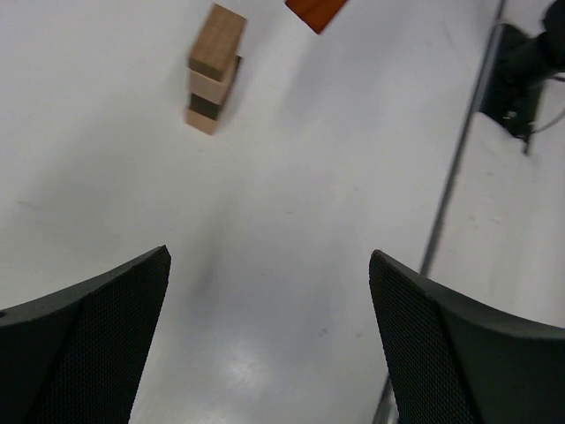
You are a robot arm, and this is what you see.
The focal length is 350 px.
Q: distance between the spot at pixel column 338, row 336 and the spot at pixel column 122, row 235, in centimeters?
23.2
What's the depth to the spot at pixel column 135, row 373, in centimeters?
11.7
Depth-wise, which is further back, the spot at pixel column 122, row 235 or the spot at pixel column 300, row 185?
spot at pixel column 300, row 185
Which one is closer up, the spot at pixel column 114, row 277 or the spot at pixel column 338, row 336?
spot at pixel column 114, row 277
